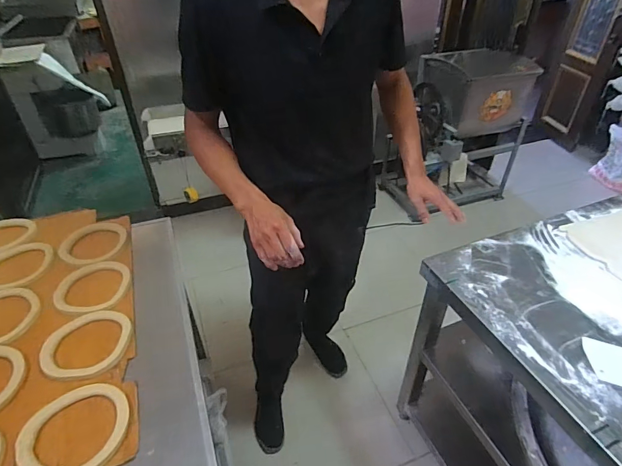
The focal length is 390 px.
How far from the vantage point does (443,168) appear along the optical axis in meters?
2.483

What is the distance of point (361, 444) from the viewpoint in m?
1.478

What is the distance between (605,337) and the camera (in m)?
0.858

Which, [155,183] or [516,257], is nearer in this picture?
[516,257]

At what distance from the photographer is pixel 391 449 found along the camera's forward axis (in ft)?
4.708

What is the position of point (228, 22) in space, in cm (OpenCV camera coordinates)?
(-15.3, -39.5, 74.1)

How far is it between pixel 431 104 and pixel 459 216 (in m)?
1.637

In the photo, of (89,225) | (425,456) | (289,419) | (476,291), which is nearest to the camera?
(476,291)

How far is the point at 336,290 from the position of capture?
1.257m

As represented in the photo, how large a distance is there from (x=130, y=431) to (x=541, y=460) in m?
0.789

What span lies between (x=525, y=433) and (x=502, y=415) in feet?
1.028

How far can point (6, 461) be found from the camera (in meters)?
0.642

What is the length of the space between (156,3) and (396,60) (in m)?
1.718

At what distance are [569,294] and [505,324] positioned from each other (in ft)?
0.770

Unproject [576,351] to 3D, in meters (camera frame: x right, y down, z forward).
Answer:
(0.565, 0.252, 0.823)

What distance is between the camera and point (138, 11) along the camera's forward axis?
2.080 m

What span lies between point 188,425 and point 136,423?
9.3 centimetres

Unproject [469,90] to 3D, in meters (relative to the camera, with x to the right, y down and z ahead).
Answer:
(0.912, -0.819, 2.234)

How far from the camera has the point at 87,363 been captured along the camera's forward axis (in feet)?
2.563

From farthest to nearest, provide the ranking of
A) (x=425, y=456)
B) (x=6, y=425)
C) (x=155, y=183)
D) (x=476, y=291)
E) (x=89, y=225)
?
1. (x=155, y=183)
2. (x=425, y=456)
3. (x=89, y=225)
4. (x=476, y=291)
5. (x=6, y=425)

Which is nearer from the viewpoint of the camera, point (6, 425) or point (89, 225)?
point (6, 425)

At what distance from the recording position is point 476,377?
3.886ft

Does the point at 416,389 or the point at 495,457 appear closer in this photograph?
the point at 495,457
